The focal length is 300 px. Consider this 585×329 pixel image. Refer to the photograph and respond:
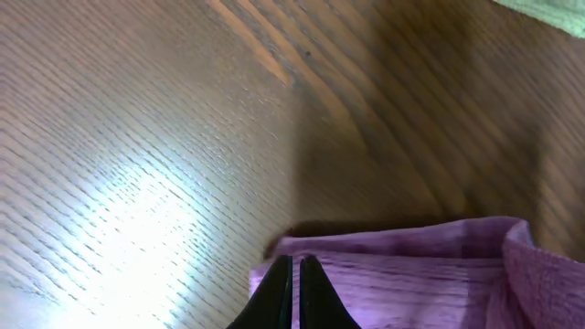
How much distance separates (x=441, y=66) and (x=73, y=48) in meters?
0.21

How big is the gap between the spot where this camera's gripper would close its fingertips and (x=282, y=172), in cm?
8.6

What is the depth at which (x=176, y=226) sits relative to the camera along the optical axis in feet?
0.56

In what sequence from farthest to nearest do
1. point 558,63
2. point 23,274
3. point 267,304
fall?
1. point 558,63
2. point 23,274
3. point 267,304

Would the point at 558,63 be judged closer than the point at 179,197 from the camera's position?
No

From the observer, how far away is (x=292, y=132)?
175 mm

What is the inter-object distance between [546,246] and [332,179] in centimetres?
16.1

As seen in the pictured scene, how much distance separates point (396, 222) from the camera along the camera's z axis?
0.617 feet

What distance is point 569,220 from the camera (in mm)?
204

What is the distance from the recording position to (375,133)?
0.592 feet

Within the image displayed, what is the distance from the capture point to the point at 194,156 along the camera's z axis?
169 millimetres

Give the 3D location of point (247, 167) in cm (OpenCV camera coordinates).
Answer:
(-2.8, 0.2, 17.3)

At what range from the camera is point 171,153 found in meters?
0.17

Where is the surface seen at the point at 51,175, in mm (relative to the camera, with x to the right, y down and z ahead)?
(-133, 6, 161)

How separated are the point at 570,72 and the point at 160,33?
0.26m

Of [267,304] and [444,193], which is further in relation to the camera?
[444,193]

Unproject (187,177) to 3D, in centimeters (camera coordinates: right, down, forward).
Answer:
(-6.1, 0.8, 17.0)

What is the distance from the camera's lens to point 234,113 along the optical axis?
0.556 ft

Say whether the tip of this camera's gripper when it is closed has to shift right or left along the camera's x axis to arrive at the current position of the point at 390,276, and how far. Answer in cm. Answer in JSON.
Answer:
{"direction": "right", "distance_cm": 5.6}

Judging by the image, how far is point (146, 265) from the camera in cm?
17.2

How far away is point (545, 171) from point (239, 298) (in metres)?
0.22

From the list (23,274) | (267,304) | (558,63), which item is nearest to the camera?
(267,304)

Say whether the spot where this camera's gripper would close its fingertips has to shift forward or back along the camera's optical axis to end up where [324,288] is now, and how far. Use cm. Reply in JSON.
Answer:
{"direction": "back", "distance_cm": 2.6}

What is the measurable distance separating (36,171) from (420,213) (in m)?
0.23

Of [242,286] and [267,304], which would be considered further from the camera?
[242,286]

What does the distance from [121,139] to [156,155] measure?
0.068 ft

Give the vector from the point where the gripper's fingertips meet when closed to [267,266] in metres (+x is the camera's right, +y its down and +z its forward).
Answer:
(-0.016, 0.028, 0.086)
